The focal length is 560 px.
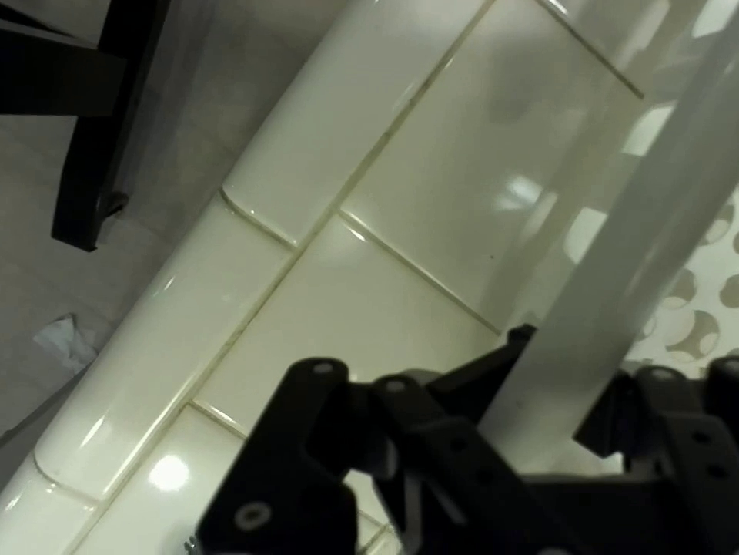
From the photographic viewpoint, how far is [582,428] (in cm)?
13.3

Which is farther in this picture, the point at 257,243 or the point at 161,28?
the point at 161,28

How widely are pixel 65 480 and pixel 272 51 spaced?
97.3 cm

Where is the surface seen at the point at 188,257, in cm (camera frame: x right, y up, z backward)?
(-7.6, 0.9, -24.7)

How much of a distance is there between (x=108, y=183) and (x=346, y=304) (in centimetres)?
94.0

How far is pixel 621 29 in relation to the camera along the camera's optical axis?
0.216 meters

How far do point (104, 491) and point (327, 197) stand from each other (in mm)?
175

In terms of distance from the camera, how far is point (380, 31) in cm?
22.2

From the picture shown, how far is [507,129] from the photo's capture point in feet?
0.746

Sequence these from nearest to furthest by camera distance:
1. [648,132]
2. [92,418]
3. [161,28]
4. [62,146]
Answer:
1. [648,132]
2. [92,418]
3. [161,28]
4. [62,146]

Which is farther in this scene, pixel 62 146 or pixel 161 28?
pixel 62 146

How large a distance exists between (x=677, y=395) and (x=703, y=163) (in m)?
0.050

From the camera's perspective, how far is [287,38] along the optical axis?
108.9 centimetres

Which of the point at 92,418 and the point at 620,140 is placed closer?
the point at 620,140

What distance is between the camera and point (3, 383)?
1.304 metres

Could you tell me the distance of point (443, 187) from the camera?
23.4cm

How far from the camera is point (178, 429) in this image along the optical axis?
0.877 feet

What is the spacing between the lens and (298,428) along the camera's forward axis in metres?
0.108

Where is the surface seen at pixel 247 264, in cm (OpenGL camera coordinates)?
(-5.1, 0.6, -24.6)

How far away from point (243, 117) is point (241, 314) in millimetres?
958

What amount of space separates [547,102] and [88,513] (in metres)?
0.280

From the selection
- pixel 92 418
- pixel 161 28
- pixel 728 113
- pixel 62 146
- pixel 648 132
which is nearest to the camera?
pixel 728 113

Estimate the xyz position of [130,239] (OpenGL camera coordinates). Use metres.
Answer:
(-0.484, 0.077, -1.204)
